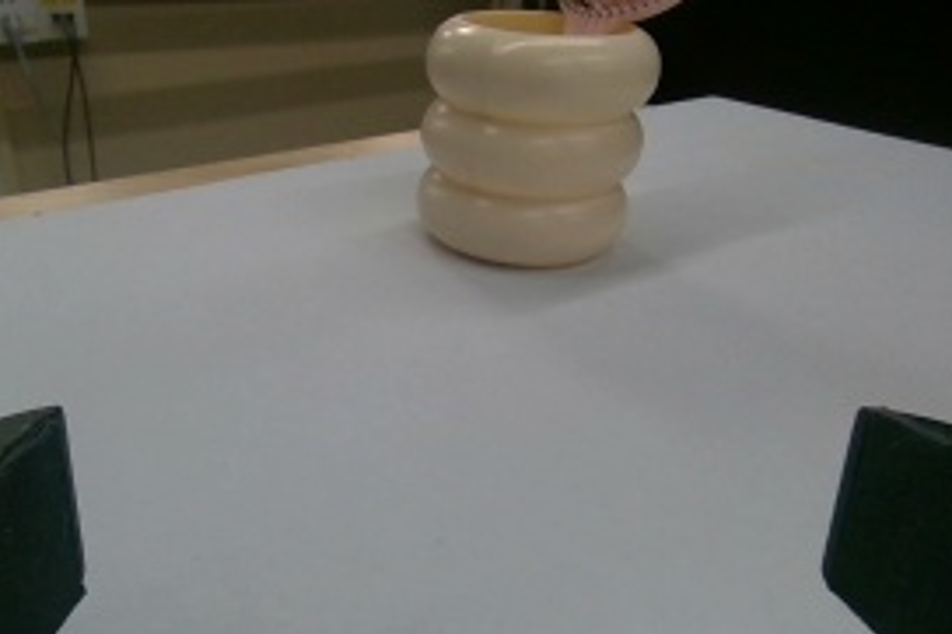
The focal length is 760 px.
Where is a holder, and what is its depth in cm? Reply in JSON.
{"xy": [537, 138], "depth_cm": 32.2}
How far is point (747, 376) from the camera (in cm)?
28.2
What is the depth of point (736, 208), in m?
0.439
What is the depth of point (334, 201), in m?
0.431
